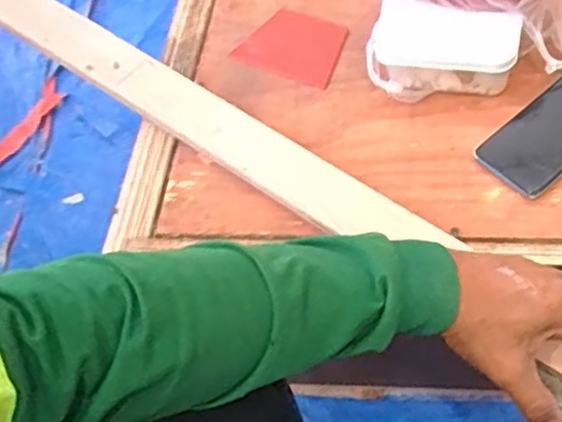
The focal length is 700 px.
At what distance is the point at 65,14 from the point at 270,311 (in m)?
0.485

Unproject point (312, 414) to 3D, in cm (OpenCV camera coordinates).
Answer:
(4.1, 25.4, 86.0)

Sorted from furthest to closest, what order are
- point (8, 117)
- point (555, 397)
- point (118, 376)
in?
1. point (8, 117)
2. point (555, 397)
3. point (118, 376)

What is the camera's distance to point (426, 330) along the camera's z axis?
0.456 meters

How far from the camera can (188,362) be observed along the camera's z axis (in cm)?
38.6

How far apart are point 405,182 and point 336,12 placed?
0.756ft

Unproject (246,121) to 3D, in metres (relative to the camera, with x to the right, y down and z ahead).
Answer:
(-0.027, -0.082, 0.669)

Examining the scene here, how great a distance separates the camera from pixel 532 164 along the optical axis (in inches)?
23.36

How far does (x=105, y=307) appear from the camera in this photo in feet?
1.225

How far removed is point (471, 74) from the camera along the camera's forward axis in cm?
63.2

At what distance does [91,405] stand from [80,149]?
0.858 metres

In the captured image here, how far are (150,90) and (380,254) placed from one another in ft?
1.182

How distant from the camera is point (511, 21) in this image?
61.7 cm

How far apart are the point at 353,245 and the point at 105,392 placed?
170mm

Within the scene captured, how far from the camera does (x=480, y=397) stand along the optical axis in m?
0.827

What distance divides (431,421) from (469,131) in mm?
388

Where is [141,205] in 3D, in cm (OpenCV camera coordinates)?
(-12.0, -0.3, 66.3)

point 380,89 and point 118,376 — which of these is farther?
point 380,89

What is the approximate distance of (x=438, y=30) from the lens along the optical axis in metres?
0.631

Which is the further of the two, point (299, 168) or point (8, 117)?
point (8, 117)

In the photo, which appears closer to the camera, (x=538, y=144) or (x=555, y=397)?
(x=555, y=397)

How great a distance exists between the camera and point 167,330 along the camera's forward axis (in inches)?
15.13

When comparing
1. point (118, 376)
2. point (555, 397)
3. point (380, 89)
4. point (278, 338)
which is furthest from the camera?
point (380, 89)
